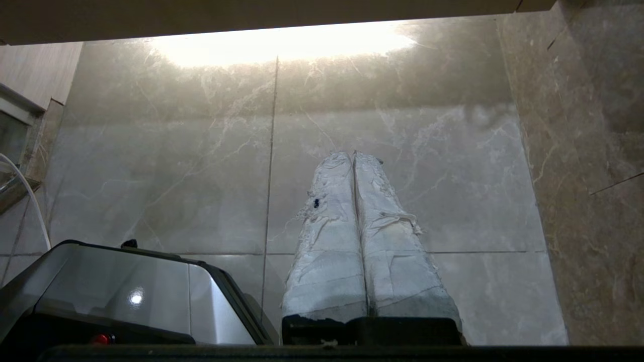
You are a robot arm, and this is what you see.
Judge whether pixel [110, 219] lies more than 10in away from the camera.
a) No
b) Yes
b) Yes
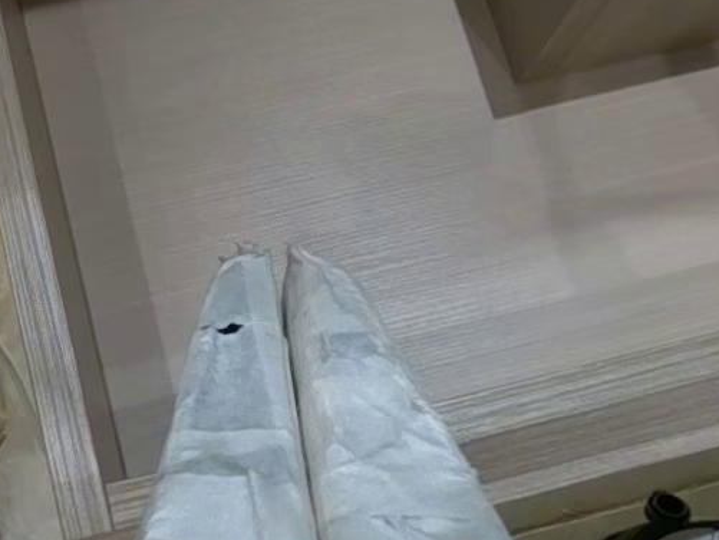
Judge whether pixel [184, 272] lies more than 10in away from the camera.
a) Yes
b) No
a) Yes
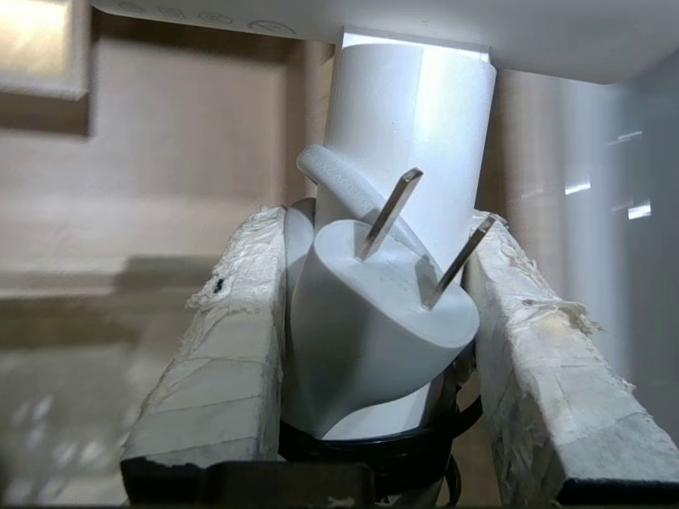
Judge whether pixel [183, 105] lies more than 61in away from the camera.
a) Yes
b) No
b) No
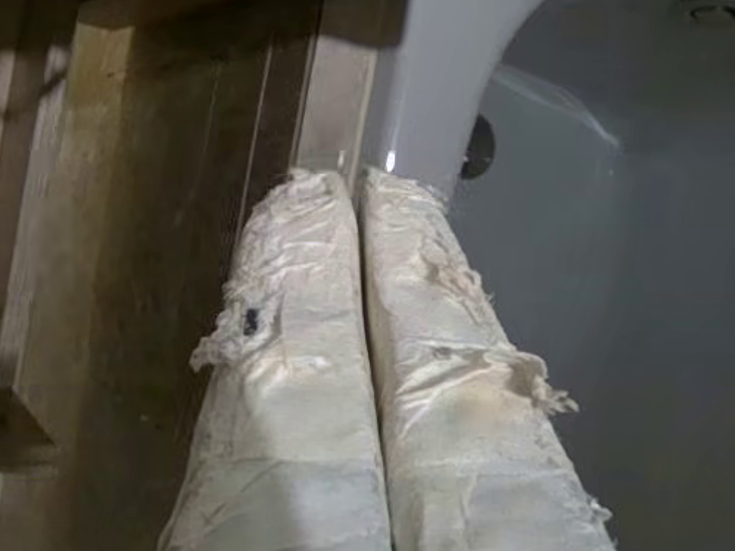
Judge whether pixel [588, 292] lies more than 40in away from the camera.
a) Yes
b) No
a) Yes
